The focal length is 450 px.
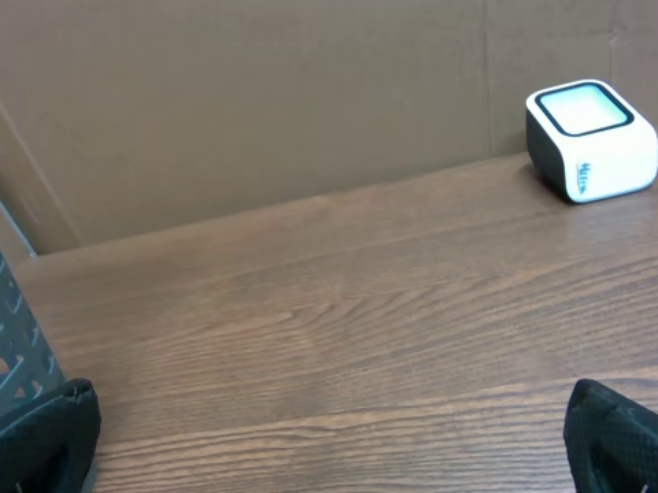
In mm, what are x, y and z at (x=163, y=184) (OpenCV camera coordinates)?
(-246, -93, 658)

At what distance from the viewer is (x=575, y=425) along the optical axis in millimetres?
83

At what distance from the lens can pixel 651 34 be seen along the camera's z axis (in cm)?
52.8

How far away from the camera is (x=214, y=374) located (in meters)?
0.363

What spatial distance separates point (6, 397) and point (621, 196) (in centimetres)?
52.6

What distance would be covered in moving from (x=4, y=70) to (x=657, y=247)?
0.778 m

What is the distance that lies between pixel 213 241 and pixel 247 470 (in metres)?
0.353

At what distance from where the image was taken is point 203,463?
29.1cm

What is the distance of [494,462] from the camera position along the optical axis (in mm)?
248

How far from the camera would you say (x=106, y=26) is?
55.4cm

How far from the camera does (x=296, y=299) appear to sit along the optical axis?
0.426m

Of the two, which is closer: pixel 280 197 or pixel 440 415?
pixel 440 415

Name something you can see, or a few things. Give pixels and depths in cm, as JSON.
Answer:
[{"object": "brown cardboard wall", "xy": [226, 95], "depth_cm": 58.8}]

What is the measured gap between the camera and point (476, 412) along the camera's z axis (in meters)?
0.276

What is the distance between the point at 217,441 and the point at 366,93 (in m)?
0.449

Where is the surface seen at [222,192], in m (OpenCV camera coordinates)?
(-0.158, -0.080, 0.659)

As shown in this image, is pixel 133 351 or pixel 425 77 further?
pixel 425 77

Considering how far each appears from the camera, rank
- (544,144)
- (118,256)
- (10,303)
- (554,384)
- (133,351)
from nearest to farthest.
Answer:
(10,303)
(554,384)
(133,351)
(544,144)
(118,256)
